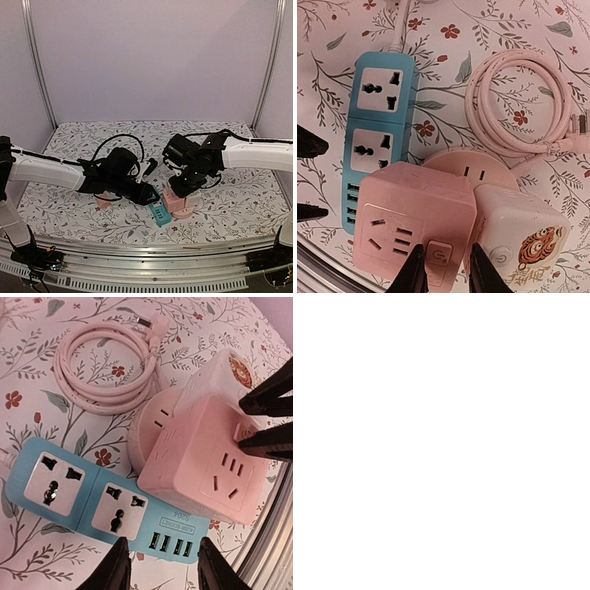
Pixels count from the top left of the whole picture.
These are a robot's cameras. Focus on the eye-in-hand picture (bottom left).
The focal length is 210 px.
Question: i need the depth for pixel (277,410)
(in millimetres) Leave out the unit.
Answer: 104

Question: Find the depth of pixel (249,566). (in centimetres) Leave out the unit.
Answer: 20.7

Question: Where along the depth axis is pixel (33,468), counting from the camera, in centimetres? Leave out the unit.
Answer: 12.4

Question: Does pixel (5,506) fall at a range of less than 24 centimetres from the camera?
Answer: yes

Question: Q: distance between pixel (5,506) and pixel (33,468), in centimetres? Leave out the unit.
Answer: 5.1

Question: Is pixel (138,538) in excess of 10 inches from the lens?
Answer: no

